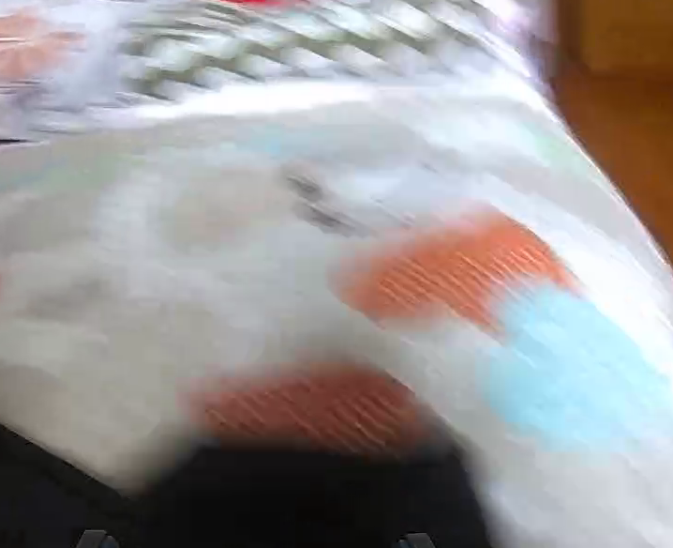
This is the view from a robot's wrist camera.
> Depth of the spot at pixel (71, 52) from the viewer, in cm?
about 68.5cm
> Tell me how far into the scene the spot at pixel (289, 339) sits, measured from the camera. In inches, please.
about 10.3in
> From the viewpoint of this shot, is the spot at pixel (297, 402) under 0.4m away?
yes
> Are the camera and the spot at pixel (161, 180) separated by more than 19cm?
yes
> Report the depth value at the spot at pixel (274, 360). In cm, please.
about 25.2cm
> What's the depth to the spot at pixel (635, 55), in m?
about 2.328m
